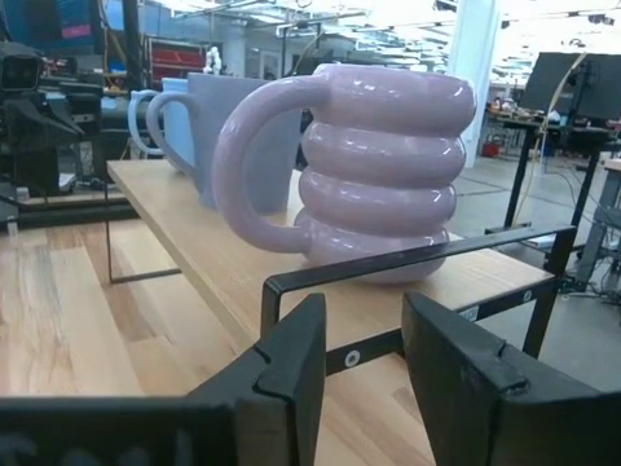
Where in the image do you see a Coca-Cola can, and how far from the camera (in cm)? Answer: Coca-Cola can not visible
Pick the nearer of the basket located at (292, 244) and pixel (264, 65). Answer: not found
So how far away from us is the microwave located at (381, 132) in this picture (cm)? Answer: not visible
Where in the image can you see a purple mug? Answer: (381, 168)
